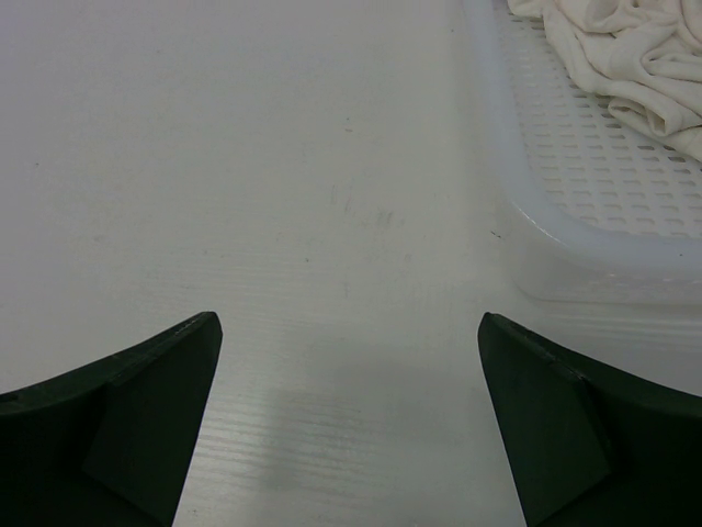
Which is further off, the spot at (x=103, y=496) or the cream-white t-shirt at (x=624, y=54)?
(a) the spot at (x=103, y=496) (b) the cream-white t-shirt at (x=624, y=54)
b
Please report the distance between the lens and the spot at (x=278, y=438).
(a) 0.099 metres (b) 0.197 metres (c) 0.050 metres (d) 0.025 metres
b
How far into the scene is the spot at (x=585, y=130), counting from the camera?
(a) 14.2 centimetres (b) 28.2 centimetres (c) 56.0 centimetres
b
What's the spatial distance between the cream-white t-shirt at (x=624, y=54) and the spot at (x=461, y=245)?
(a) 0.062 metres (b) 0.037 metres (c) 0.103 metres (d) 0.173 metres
d
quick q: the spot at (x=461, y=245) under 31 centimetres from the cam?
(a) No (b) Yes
b
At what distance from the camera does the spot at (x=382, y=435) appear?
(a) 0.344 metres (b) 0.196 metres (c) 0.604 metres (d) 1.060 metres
b
